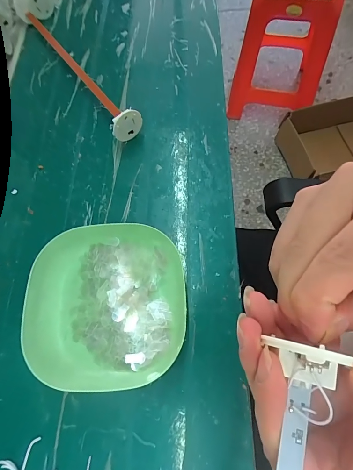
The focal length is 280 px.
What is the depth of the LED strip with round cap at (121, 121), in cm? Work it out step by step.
Edges: (28, 12), (124, 141)
Physical size ≈ 21.0 cm
Size in the image = √((124 - 28)² + (141 - 12)²) = 161 px
Depth = focal length × physical size / size in the image = 280 × 21.0 / 161 = 36.5 cm
